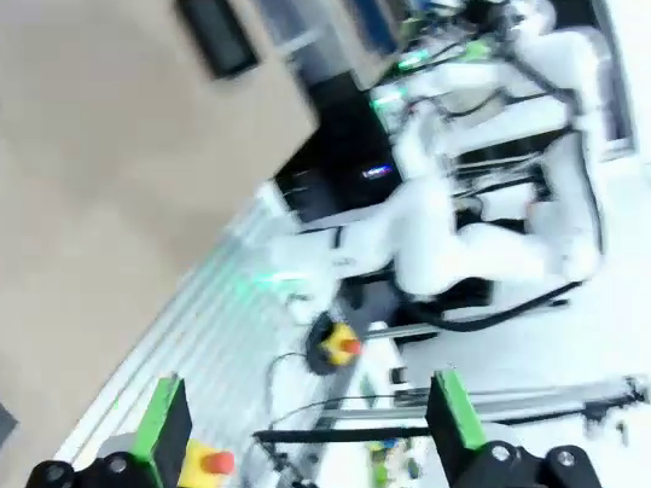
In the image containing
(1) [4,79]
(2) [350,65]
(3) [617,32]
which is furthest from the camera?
(3) [617,32]

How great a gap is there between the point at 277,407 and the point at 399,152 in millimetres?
1339

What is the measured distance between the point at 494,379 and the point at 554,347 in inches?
19.38

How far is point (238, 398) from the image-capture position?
789 millimetres

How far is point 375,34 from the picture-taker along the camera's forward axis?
2014 mm

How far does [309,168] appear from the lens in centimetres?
232.3

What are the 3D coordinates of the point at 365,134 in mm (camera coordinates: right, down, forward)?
(184, -502, 1964)

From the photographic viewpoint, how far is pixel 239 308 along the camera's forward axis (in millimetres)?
842

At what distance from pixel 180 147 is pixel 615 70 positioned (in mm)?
4727

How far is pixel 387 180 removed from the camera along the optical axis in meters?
2.70

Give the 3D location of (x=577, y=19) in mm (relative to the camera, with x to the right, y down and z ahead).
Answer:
(2552, -2275, 3490)

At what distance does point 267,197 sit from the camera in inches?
39.58

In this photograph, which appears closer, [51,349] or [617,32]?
[51,349]

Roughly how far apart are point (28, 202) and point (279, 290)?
1.974ft

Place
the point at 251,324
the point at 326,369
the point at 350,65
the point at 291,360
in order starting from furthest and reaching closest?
the point at 350,65 → the point at 326,369 → the point at 291,360 → the point at 251,324

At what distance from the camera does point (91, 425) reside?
0.52 m

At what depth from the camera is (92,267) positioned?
43.7cm

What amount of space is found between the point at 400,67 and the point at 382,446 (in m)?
1.92

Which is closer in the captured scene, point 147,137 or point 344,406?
point 147,137

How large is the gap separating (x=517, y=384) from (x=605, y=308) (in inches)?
35.24

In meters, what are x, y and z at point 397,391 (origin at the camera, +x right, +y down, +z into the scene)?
(0.219, 0.440, 1.245)

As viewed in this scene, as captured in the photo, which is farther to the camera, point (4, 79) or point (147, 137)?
point (147, 137)

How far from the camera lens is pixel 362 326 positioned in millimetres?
1281
